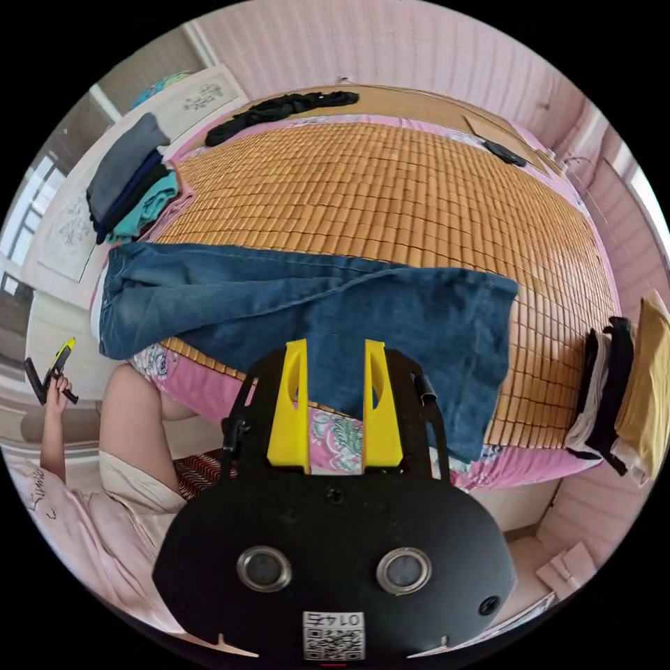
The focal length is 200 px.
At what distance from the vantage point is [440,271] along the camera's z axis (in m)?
0.254

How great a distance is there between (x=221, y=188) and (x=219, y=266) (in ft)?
0.990

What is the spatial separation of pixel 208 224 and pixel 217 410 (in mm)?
412

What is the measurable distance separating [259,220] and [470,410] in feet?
1.607

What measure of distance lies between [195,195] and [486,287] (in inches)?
28.62

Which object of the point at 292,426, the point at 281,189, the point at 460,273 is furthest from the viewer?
the point at 281,189

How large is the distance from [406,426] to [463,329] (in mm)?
235

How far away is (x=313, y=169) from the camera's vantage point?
344mm

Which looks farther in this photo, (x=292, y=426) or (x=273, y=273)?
(x=273, y=273)

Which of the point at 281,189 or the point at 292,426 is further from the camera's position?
the point at 281,189

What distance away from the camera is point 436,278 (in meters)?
0.253

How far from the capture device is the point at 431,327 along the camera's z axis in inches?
9.70

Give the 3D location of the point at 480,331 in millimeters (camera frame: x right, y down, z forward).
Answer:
(208, -15, 234)

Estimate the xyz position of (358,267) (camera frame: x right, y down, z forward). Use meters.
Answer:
(0.034, -0.108, 0.271)

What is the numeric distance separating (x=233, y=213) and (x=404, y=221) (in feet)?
1.194

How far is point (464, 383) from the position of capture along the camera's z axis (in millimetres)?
227

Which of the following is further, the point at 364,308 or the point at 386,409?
the point at 364,308

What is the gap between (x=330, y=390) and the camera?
249 millimetres

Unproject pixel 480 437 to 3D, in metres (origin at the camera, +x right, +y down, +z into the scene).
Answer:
(0.205, 0.133, 0.211)

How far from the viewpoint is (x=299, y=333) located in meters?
0.266

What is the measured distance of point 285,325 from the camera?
27.1 cm

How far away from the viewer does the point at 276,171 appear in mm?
363

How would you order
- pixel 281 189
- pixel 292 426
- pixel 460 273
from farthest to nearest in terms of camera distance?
pixel 281 189, pixel 460 273, pixel 292 426
